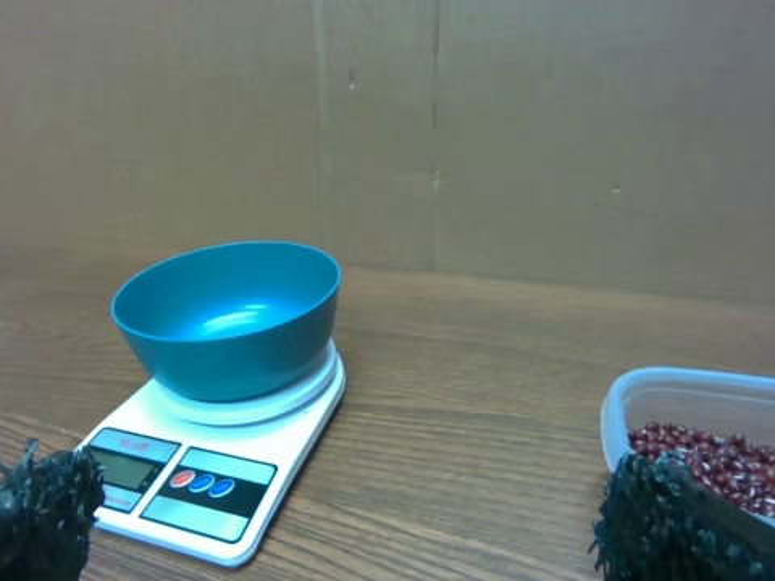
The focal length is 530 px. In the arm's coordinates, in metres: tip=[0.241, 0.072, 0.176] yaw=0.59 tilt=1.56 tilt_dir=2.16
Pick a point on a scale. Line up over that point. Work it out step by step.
Scale: at (202, 459)
Going straight down, the gripper lands: below the picture
Offset right in the picture ≈ -0.109 m
Offset up in the picture ≈ 0.188 m
Picture right, in the arm's axes = (cos(yaw), sin(yaw)) = (cos(0.59), sin(0.59)) = (0.831, 0.556)
Picture up, in the arm's axes = (-sin(yaw), cos(yaw)) = (-0.556, 0.831)
Move = offset right × picture right + offset up × picture up = -0.109 × (0.831, 0.556) + 0.188 × (-0.556, 0.831) = (-0.195, 0.096) m
Goal = tip + move = (0.241, 0.072) + (-0.195, 0.096) = (0.046, 0.168) m
Length of the move = √((-0.195)² + 0.096²) = 0.217 m
Lined up before the move (within 0.02 m)? 0.217 ≥ 0.02, so no
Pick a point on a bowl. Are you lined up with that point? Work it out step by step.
Bowl: at (223, 313)
Going straight down, the gripper lands: below the picture
Offset right in the picture ≈ -0.125 m
Offset up in the picture ≈ 0.338 m
Picture right, in the arm's axes = (cos(yaw), sin(yaw)) = (cos(0.59), sin(0.59)) = (0.831, 0.556)
Picture up, in the arm's axes = (-sin(yaw), cos(yaw)) = (-0.556, 0.831)
Move = offset right × picture right + offset up × picture up = -0.125 × (0.831, 0.556) + 0.338 × (-0.556, 0.831) = (-0.292, 0.211) m
Goal = tip + move = (0.241, 0.072) + (-0.292, 0.211) = (-0.051, 0.283) m
Length of the move = √((-0.292)² + 0.211²) = 0.360 m
Lined up (within 0.02 m)? 0.360 ≥ 0.02, so no
